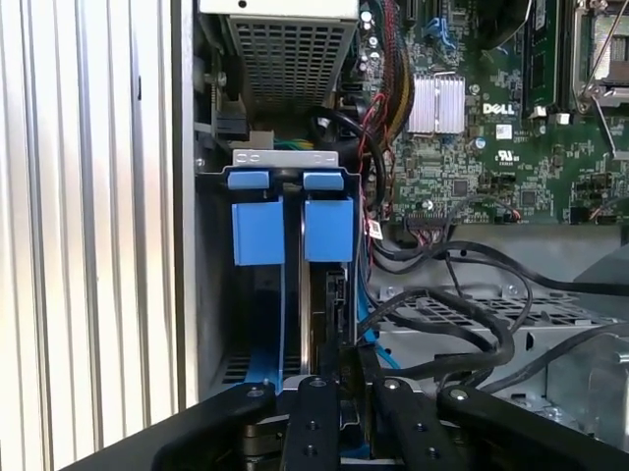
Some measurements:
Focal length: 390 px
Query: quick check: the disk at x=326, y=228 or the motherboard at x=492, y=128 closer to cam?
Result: The disk
